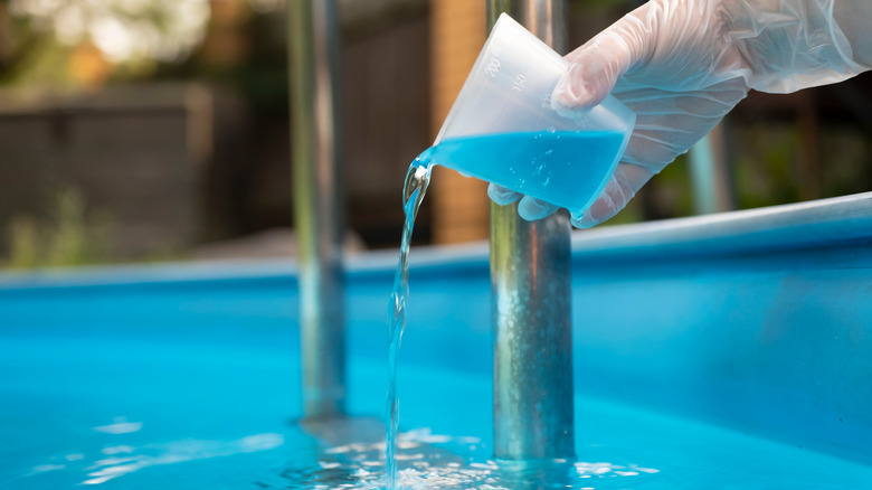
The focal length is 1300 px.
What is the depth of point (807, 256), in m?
0.824
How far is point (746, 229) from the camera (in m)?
0.859
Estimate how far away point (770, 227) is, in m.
0.829
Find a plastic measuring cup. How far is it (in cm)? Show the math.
Pixel: (529, 125)
Endpoints: (466, 78), (605, 181)
Apparent size = sqrt((605 - 466)^2 + (181 - 78)^2) = 173 px
True size: about 9.0 cm
Depth = focal length * true size / apparent size = 1300 * 9.0 / 173 = 67.6 cm
